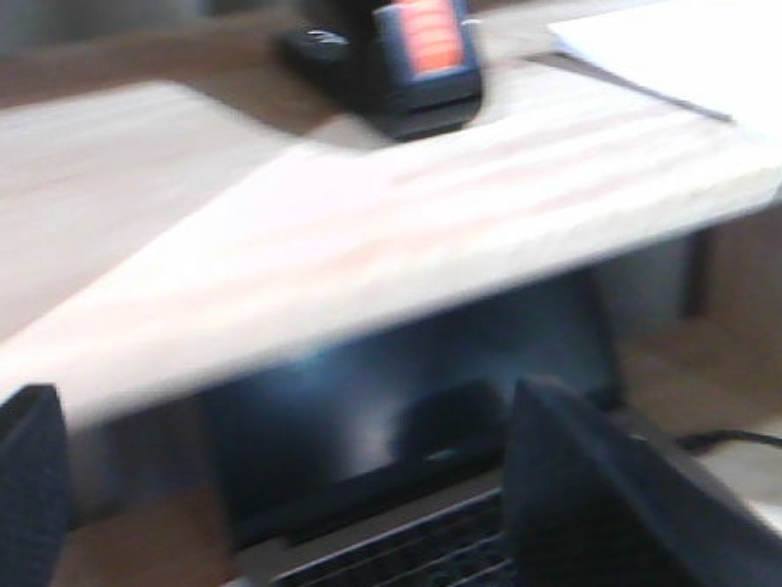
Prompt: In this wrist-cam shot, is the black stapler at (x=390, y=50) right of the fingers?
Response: yep

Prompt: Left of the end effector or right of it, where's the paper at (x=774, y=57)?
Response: right

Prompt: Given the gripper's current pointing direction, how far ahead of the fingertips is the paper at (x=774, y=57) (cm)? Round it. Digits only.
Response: 24

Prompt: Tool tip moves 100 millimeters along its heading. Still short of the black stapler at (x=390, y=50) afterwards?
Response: yep

